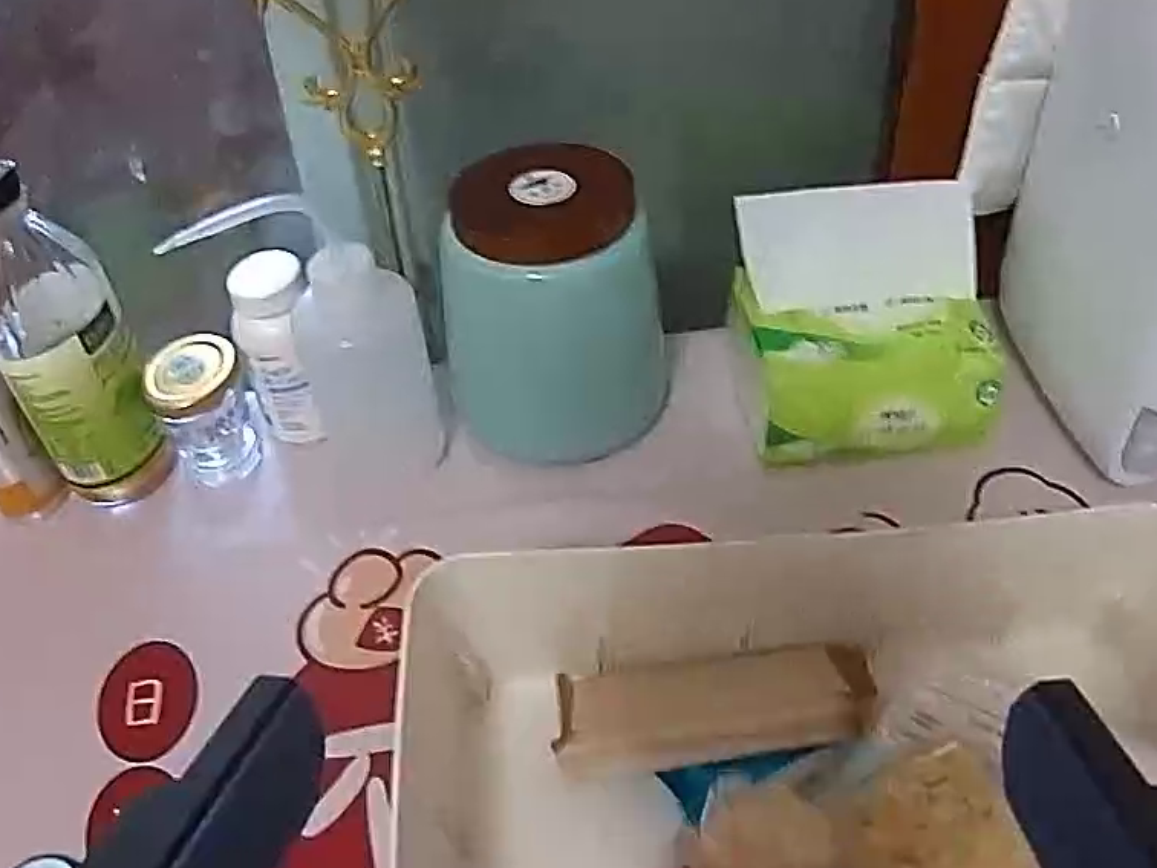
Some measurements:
- Explaining to a person looking back at the camera: is the green tissue pack on their right or left relative to the round mint-green jar?
- left
- In the image, which direction should the round mint-green jar be nudged to increase its distance from the green tissue pack, left or right?
- left
